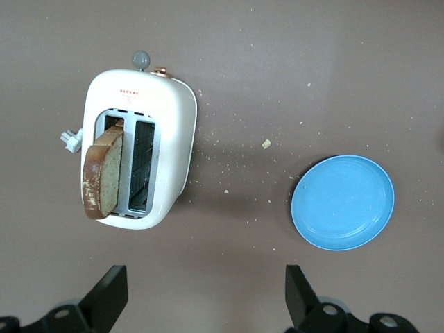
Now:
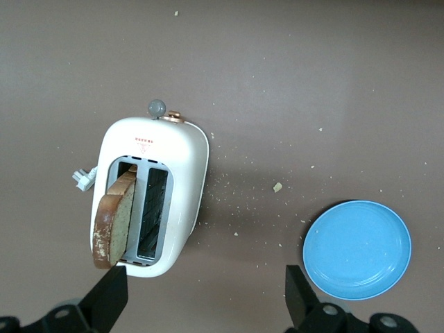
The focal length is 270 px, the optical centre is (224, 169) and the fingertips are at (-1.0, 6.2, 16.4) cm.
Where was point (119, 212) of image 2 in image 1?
[107, 163]
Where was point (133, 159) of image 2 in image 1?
[119, 113]
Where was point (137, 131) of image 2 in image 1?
[122, 82]
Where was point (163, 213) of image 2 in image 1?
[152, 166]
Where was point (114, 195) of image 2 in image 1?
[102, 146]
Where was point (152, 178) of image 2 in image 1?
[139, 132]
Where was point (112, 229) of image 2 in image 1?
[101, 179]
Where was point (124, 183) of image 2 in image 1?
[111, 135]
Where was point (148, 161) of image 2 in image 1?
[134, 114]
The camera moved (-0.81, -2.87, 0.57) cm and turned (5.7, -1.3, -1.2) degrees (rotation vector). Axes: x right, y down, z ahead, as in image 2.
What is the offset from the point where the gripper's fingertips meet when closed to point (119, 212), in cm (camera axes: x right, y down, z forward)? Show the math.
Same point in image 1: (107, 163)
Lens distortion: small
With the camera's turn undone = (107, 163) rotated by (-5.7, 1.3, 1.2) degrees = (114, 187)
Shift in y = 187 − 212 = -25 px
Pixels from centre = 187 − 169 = 18 px
Depth = (focal length × move down − pixels from centre × move ahead) / shift = (270 × (-2.87) − 18 × 0.57) / (-25) = (-774.9 − 10.26) / (-25) = -785.16 / (-25) = 31.4 cm
Right of the camera = (x − centre x) × depth / focal length = (119 − 224) × 31.4 / 270 = -12.2 cm
Down from the camera = (y − centre y) × depth / focal length = (212 − 169) × 31.4 / 270 = 5.0 cm
From the fingertips = (right, down, depth) − fingertips = (-12.2, 5.0, 31.4) − (-1.0, 6.2, 16.4) = (-11.2, -1.2, 15.0) cm
Would closing now pinch that exact spot? no
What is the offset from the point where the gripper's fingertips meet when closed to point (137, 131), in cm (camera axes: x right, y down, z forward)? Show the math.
Same point in image 1: (122, 82)
Lens distortion: small
With the camera's turn undone = (122, 82) rotated by (-5.7, 1.3, 1.2) degrees = (133, 109)
Shift in y = 109 − 131 = -22 px
Pixels from centre = 109 − 169 = -60 px
Depth = (focal length × move down − pixels from centre × move ahead) / shift = (270 × (-2.87) − (-60) × 0.57) / (-22) = (-774.9 − (-34.2)) / (-22) = -740.7 / (-22) = 33.7 cm
Right of the camera = (x − centre x) × depth / focal length = (137 − 224) × 33.7 / 270 = -10.9 cm
Down from the camera = (y − centre y) × depth / focal length = (131 − 169) × 33.7 / 270 = -4.7 cm
From the fingertips = (right, down, depth) − fingertips = (-10.9, -4.7, 33.7) − (-1.0, 6.2, 16.4) = (-9.9, -10.9, 17.3) cm
Would closing now pinch that exact spot? no
